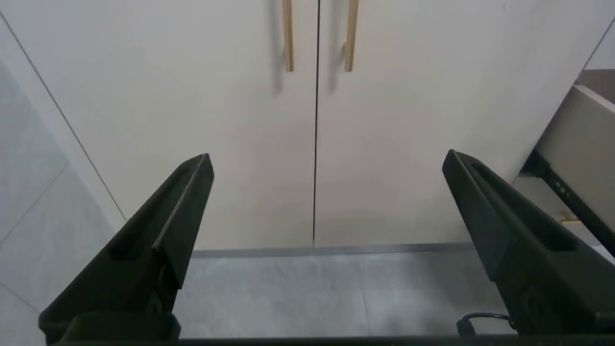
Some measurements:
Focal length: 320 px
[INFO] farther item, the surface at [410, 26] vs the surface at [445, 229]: the surface at [445, 229]
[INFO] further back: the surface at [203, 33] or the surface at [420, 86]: the surface at [420, 86]
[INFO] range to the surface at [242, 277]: 30.3 in
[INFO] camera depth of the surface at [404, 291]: 29.3 in
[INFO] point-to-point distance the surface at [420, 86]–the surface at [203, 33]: 12.1 in
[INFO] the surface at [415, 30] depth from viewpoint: 15.7 in
